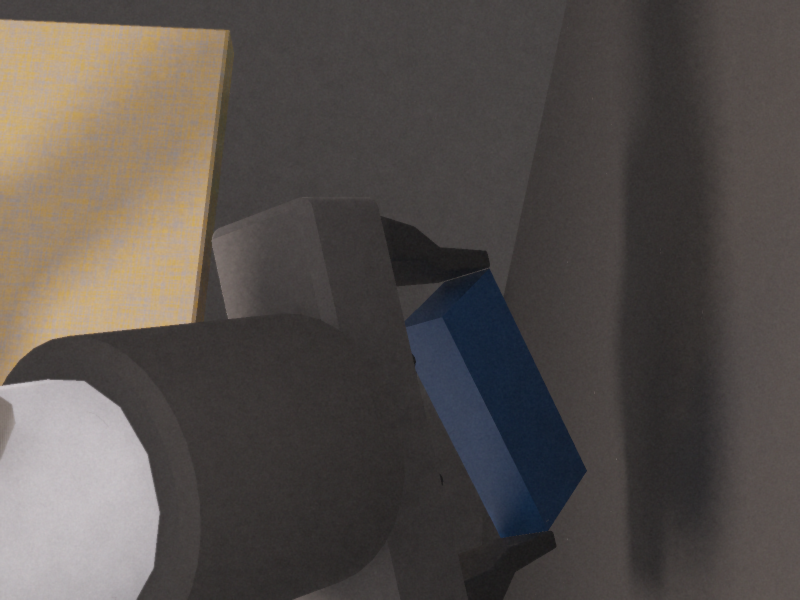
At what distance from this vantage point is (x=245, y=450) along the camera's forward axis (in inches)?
11.03

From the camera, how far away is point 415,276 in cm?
40.4

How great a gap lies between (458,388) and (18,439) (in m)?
0.178

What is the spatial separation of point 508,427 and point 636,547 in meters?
0.079

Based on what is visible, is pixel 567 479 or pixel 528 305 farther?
pixel 528 305

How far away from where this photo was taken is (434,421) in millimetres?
1358

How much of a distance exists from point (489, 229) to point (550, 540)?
104.6cm

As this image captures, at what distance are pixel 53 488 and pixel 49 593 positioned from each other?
0.020m

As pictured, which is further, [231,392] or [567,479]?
[567,479]

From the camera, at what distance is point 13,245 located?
73.3 centimetres

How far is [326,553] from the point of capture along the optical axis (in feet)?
1.007

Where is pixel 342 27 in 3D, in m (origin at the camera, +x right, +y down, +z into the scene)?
(-0.067, -0.319, 1.541)

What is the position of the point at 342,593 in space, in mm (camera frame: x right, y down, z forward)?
(-15, 76, 342)

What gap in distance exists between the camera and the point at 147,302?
0.721 m

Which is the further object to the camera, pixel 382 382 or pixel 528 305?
pixel 528 305

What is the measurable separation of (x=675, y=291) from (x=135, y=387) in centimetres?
19.5

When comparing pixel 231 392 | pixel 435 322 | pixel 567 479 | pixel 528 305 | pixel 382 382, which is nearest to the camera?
pixel 231 392

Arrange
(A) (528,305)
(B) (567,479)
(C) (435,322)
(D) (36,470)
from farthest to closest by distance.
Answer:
(A) (528,305)
(B) (567,479)
(C) (435,322)
(D) (36,470)

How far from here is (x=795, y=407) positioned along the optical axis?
275 mm

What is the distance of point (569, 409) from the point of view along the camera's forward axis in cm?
65.8

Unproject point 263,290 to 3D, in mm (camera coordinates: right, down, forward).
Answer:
(-36, -3, 352)

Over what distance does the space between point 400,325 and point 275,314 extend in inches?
1.52

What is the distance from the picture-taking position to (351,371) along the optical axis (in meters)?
0.319
